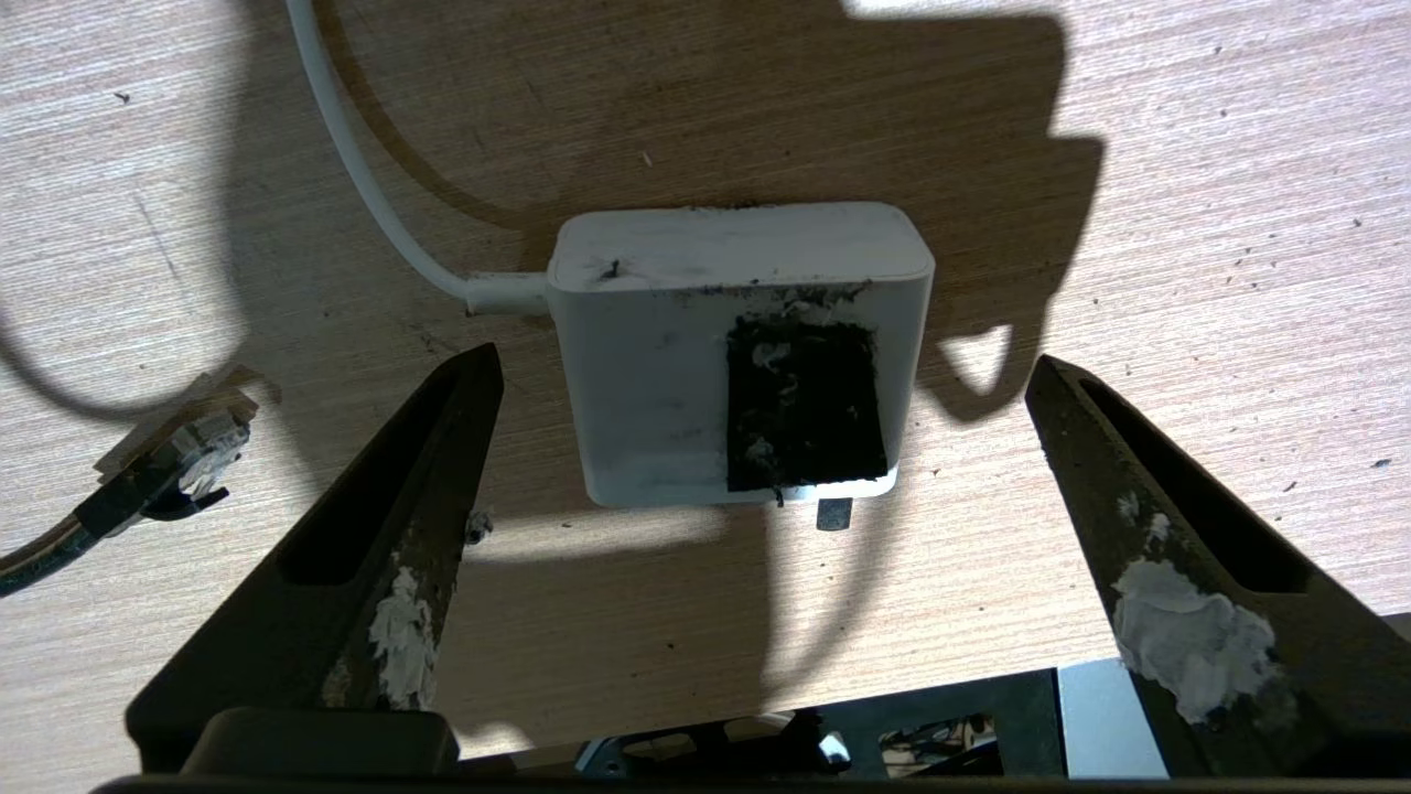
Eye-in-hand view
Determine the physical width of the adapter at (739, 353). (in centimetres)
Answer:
I'd put it at 5.4cm.
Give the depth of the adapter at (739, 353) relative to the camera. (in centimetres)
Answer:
That's 10.8cm.
